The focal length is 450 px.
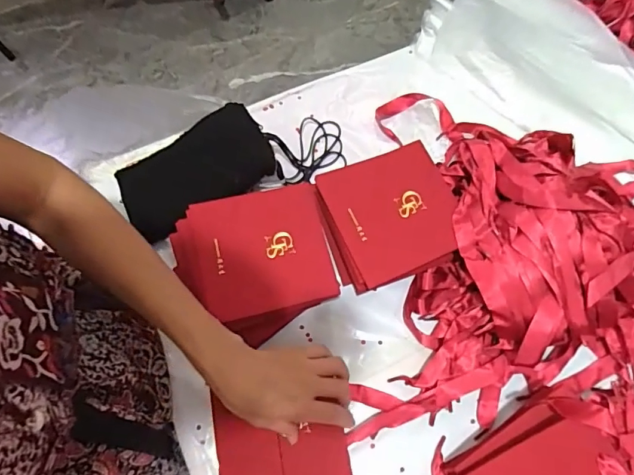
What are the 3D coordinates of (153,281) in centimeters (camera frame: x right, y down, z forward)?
(-14.7, 4.0, 41.1)

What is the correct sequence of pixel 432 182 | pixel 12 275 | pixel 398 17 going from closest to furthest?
pixel 12 275, pixel 432 182, pixel 398 17

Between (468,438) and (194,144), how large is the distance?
47.8 centimetres

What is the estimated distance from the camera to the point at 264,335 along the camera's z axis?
0.501 meters

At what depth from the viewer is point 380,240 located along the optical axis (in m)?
0.495

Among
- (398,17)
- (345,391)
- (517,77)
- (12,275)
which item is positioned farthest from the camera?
(398,17)

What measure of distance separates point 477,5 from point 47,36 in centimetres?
170.8

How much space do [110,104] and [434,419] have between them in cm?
174.1

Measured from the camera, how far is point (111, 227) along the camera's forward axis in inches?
15.77

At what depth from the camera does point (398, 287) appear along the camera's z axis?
53.9 centimetres

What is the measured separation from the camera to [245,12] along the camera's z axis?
171.5cm

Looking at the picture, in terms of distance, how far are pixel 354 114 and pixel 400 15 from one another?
120.0 centimetres

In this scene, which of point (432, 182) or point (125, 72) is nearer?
point (432, 182)

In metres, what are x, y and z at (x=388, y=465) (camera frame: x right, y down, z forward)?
(0.077, 0.247, 0.479)

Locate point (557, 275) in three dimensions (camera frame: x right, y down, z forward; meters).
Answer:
(0.253, 0.040, 0.458)

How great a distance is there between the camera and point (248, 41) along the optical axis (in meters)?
1.654

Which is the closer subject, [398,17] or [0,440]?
[0,440]

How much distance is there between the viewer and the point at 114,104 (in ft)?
5.823

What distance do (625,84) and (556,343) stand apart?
0.351 metres

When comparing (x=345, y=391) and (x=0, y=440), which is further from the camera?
(x=345, y=391)

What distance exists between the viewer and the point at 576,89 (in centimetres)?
57.7

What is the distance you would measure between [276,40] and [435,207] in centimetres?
142.5

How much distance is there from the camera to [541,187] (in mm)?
472
